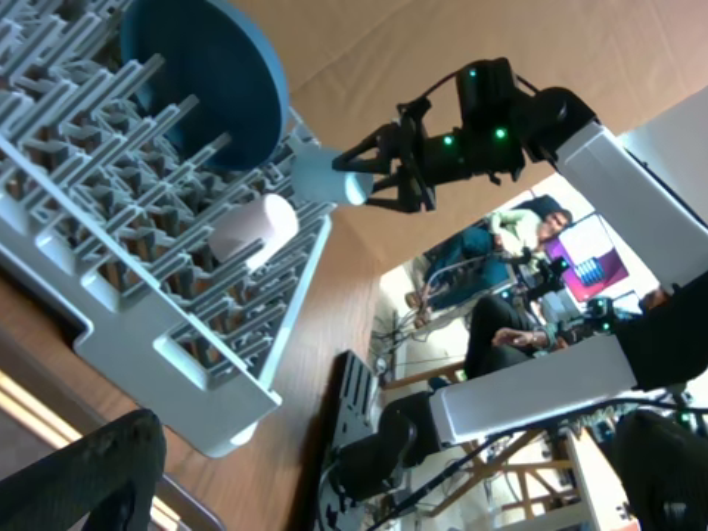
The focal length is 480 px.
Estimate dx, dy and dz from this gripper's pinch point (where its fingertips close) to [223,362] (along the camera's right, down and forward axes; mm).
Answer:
(-114, 46, 309)

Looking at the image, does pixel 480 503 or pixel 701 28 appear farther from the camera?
pixel 480 503

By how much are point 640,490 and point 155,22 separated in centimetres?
58.4

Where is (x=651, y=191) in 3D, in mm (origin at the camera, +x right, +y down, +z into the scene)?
(279, -70, 426)

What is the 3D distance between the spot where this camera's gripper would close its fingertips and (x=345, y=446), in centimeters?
49.6

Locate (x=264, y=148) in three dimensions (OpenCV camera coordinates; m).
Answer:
(-0.100, -0.134, 0.556)

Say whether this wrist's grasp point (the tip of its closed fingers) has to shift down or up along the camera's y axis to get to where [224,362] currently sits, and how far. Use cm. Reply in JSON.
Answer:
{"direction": "down", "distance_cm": 4.6}

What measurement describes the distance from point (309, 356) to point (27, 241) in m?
0.375

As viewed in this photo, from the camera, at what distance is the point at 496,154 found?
0.515 meters

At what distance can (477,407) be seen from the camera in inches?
18.82

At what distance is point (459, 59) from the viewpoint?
32.42 inches

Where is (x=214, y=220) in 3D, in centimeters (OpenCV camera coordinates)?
(-16.0, -5.2, 56.8)

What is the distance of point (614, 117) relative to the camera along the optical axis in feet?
2.730

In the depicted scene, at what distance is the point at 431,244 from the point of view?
1028mm

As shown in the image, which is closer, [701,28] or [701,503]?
[701,503]

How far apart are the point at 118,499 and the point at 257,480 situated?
437mm

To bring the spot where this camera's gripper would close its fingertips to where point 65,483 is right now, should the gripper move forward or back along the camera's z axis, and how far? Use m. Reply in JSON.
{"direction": "back", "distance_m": 0.024}

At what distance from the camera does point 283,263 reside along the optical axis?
638 mm

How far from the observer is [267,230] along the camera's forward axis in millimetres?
539

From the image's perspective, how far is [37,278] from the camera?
36.9 centimetres

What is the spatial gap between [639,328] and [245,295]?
0.420m

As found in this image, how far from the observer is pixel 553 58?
799 mm

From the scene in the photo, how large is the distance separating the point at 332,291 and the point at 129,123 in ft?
1.279

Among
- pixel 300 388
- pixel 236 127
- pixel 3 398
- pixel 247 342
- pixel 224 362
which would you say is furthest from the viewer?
pixel 300 388

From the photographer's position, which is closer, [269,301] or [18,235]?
[18,235]

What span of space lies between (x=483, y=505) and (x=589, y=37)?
1.959m

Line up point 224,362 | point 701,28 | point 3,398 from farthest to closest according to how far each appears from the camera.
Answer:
point 701,28
point 224,362
point 3,398
